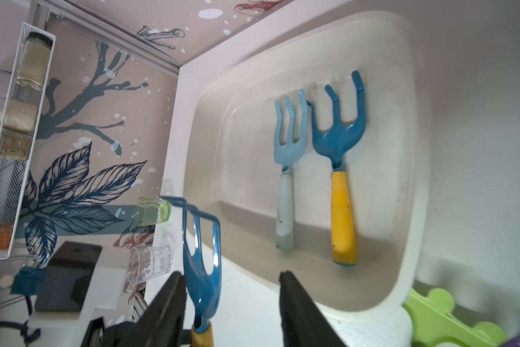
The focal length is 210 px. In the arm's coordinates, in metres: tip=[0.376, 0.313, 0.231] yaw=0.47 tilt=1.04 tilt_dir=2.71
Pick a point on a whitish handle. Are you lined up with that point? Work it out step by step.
Whitish handle: pixel (284, 223)
Where the gripper would land, going straight down: (369, 249)
Error right in the image ≈ -0.094 m
Error up in the image ≈ 0.029 m
Image right, in the arm's axes = (cos(yaw), sin(yaw)) = (cos(0.47), sin(0.47)) = (0.892, 0.453)
Image up, in the arm's axes = (-sin(yaw), cos(yaw)) = (-0.453, 0.892)
Move = error right × image right + error up × image up = -0.094 × (0.892, 0.453) + 0.029 × (-0.453, 0.892) = (-0.097, -0.017) m
New position = tip + move = (0.376, 0.313) + (-0.097, -0.017) = (0.279, 0.296) m
Distance to move = √((-0.097)² + (-0.017)²) = 0.098 m
Lined up (within 0.02 m)? 0.098 ≥ 0.02, so no
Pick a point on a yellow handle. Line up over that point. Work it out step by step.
Yellow handle: pixel (342, 223)
Where the gripper would land, going straight down: (369, 249)
Error right in the image ≈ -0.016 m
Error up in the image ≈ 0.027 m
Image right, in the arm's axes = (cos(yaw), sin(yaw)) = (cos(0.47), sin(0.47)) = (0.892, 0.453)
Image up, in the arm's axes = (-sin(yaw), cos(yaw)) = (-0.453, 0.892)
Move = error right × image right + error up × image up = -0.016 × (0.892, 0.453) + 0.027 × (-0.453, 0.892) = (-0.027, 0.017) m
New position = tip + move = (0.376, 0.313) + (-0.027, 0.017) = (0.349, 0.330) m
Distance to move = √((-0.027)² + 0.017²) = 0.032 m
Lined up before the move (within 0.02 m)? 0.032 ≥ 0.02, so no
